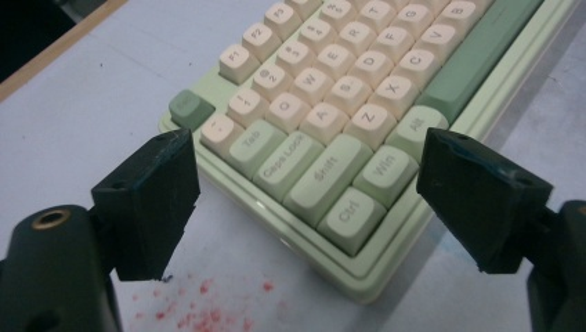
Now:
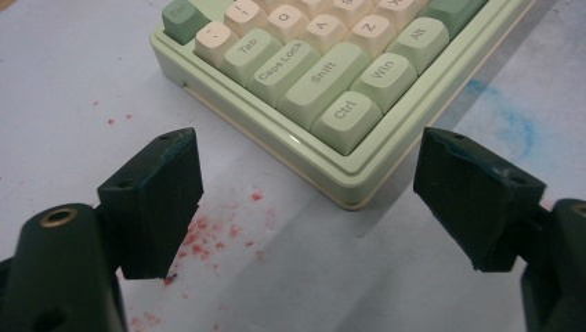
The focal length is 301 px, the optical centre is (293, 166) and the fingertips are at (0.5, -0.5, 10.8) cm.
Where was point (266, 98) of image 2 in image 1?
[271, 193]
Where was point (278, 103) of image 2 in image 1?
[283, 199]
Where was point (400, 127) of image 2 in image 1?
[405, 223]
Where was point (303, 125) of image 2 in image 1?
[308, 222]
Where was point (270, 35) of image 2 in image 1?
[272, 126]
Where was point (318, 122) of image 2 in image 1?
[324, 223]
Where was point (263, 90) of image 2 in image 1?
[268, 186]
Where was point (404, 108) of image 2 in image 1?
[408, 202]
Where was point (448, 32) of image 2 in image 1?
[447, 120]
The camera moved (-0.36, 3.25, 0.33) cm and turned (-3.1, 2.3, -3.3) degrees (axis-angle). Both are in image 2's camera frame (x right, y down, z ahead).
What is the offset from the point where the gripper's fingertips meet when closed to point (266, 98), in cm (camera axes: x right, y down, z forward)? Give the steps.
Same point in image 1: (271, 193)
Lens distortion: small
With the camera's turn undone = (271, 193) rotated by (3.1, -2.3, 3.3) degrees = (258, 175)
Shift in y = 175 - 98 = 77 px
Pixels from centre = 175 - 166 = 9 px
Depth = (focal length × move down - pixels from centre × move ahead) / shift = (301 × 3.25 - 9 × 0.33) / 77 = (978.25 - 2.97) / 77 = 975.28 / 77 = 12.7 cm
Right of the camera = (x - centre x) × depth / focal length = (266 - 293) × 12.7 / 301 = -1.1 cm
Down from the camera = (y - centre y) × depth / focal length = (98 - 166) × 12.7 / 301 = -2.9 cm
Offset = (right, down, depth) - fingertips = (-1.1, -2.9, 12.7) - (0.5, -0.5, 10.8) = (-1.6, -2.4, 1.9) cm
Between the fingers? no
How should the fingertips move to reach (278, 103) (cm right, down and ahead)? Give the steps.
Same point in image 1: (283, 199)
Lens distortion: small
With the camera's turn undone = (283, 199) rotated by (3.1, -2.3, 3.3) degrees = (270, 182)
Shift in y = 182 - 103 = 79 px
Pixels from centre = 182 - 166 = 16 px
Depth = (focal length × move down - pixels from centre × move ahead) / shift = (301 × 3.25 - 16 × 0.33) / 79 = (978.25 - 5.28) / 79 = 972.97 / 79 = 12.3 cm
Right of the camera = (x - centre x) × depth / focal length = (278 - 293) × 12.3 / 301 = -0.6 cm
Down from the camera = (y - centre y) × depth / focal length = (103 - 166) × 12.3 / 301 = -2.6 cm
Offset = (right, down, depth) - fingertips = (-0.6, -2.6, 12.3) - (0.5, -0.5, 10.8) = (-1.1, -2.1, 1.5) cm
Between the fingers? no
